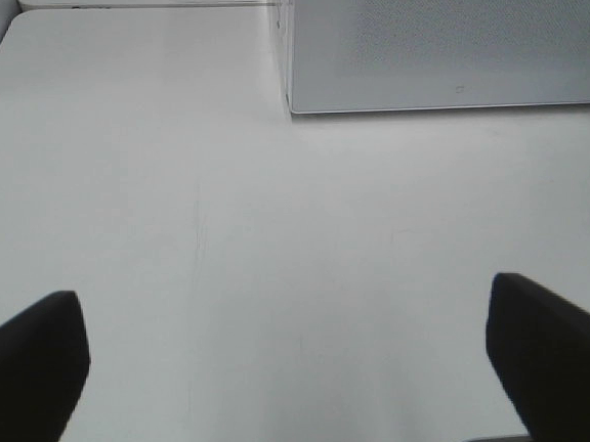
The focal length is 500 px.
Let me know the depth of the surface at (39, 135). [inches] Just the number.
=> 20.4
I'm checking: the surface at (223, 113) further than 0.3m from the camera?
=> yes
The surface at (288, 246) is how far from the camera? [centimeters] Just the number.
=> 43.9
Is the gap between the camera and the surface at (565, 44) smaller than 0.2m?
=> no
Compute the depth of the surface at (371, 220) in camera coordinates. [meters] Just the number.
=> 0.457
